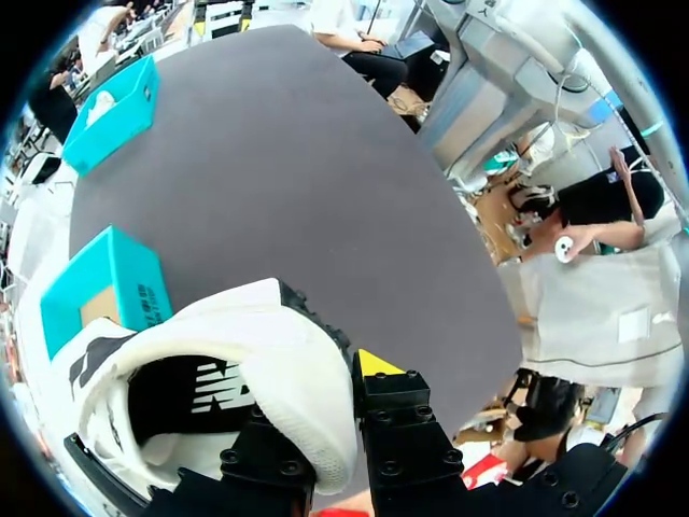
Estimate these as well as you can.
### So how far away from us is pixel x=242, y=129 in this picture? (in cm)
41.4

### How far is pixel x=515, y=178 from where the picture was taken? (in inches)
63.0

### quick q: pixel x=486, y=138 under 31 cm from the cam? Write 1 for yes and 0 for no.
0

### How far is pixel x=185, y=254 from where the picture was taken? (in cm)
33.0

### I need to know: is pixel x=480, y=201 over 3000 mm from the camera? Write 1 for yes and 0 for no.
0

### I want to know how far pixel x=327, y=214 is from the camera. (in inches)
15.8

